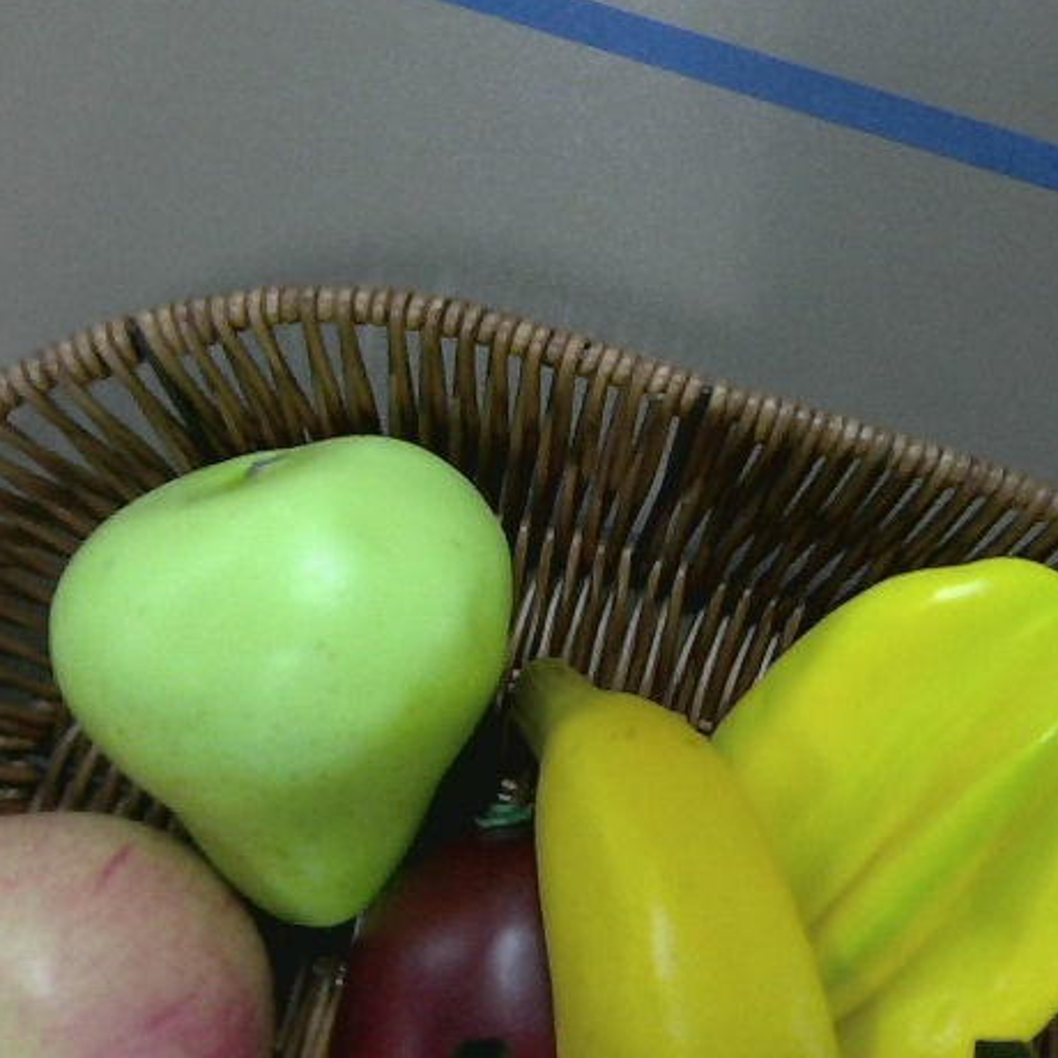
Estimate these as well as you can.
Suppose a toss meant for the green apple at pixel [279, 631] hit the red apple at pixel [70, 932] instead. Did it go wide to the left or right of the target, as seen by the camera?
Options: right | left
left
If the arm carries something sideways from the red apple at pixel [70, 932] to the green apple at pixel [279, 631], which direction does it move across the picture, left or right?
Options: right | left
right
